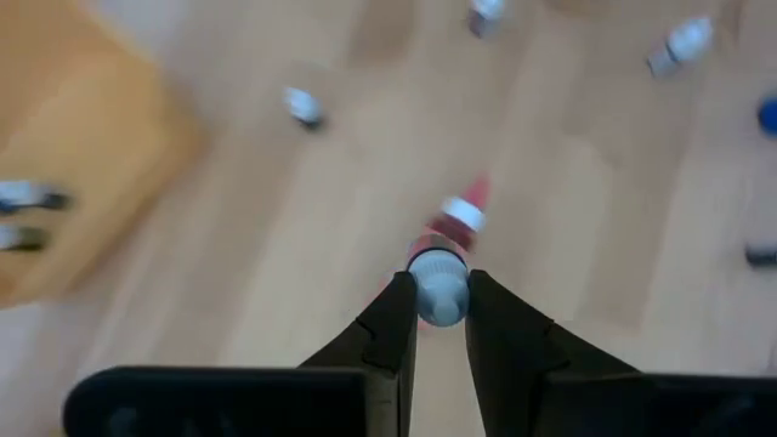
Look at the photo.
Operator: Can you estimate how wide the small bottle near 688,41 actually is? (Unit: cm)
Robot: 3 centimeters
